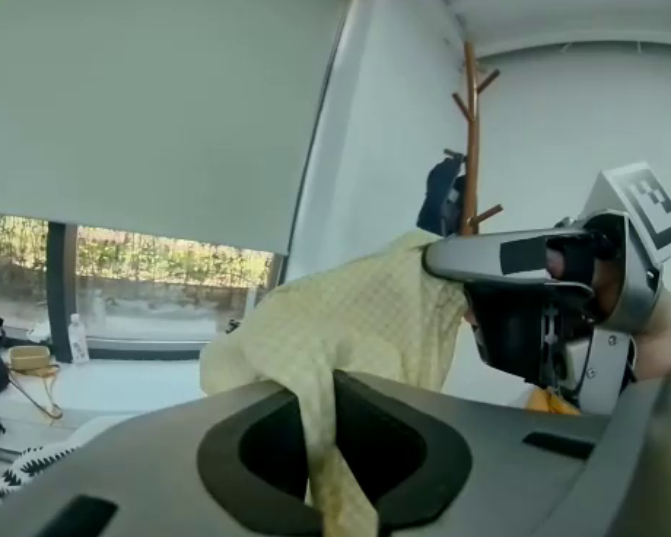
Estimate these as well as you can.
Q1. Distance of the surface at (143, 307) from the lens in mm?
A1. 792

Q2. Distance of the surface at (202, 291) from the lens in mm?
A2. 945

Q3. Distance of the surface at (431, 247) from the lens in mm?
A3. 136

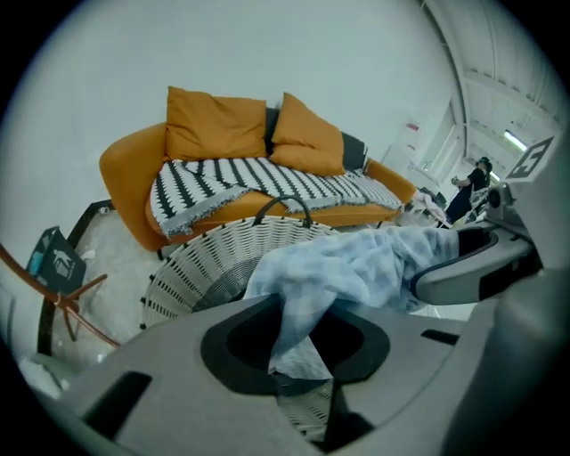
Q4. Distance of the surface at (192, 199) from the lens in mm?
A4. 338

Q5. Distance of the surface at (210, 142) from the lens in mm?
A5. 460

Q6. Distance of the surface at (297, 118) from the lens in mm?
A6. 605

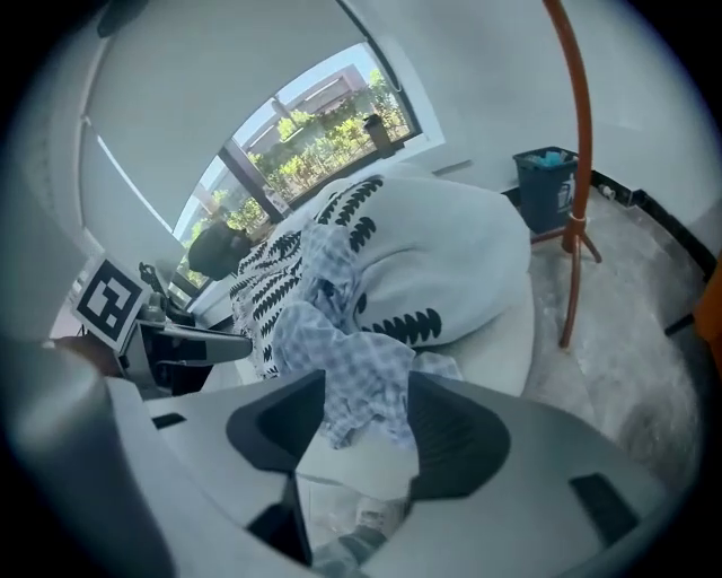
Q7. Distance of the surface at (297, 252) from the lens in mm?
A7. 519

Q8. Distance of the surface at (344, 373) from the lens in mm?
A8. 199

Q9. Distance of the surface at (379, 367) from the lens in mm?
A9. 191

